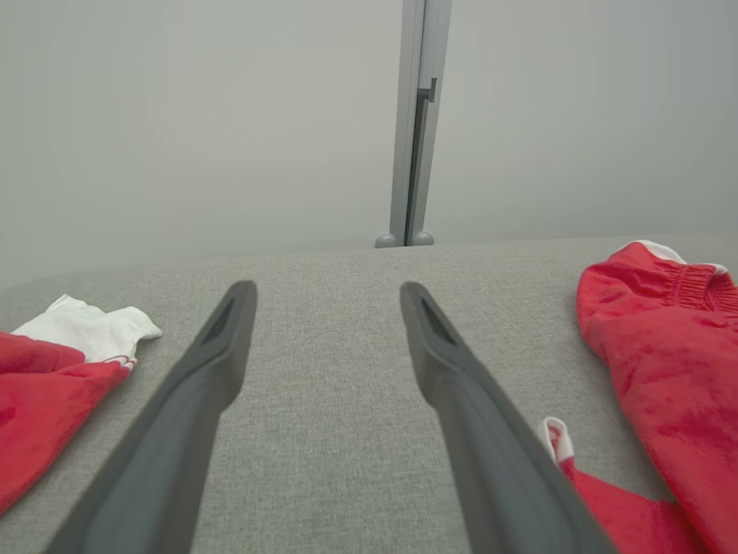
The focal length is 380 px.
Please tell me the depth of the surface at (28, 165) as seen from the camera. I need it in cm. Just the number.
52.2
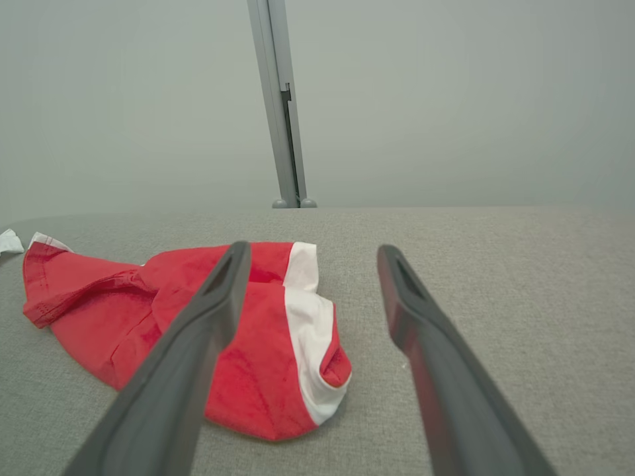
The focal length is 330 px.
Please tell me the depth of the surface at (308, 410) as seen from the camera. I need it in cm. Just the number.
19.2
